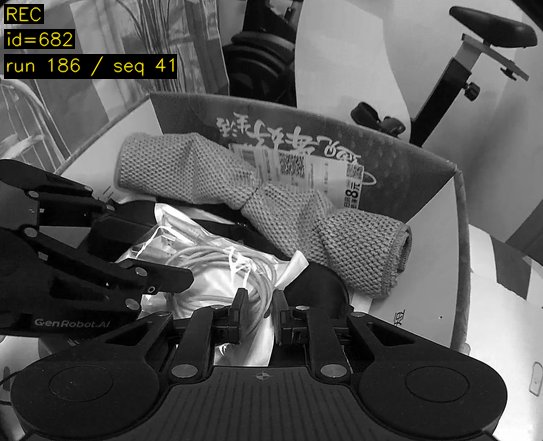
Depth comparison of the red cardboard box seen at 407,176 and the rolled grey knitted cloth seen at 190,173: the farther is the rolled grey knitted cloth.
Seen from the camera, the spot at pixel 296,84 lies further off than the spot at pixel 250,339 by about 438 millimeters.
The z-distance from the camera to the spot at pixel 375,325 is 79 millimeters.
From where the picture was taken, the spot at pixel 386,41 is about 594 millimeters away.
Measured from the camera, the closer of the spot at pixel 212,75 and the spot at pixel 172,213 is the spot at pixel 172,213.
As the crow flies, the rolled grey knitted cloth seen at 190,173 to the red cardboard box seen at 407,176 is 188 millimeters.
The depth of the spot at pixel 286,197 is 208 millimeters.
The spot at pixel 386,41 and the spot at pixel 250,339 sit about 971 millimeters from each other.
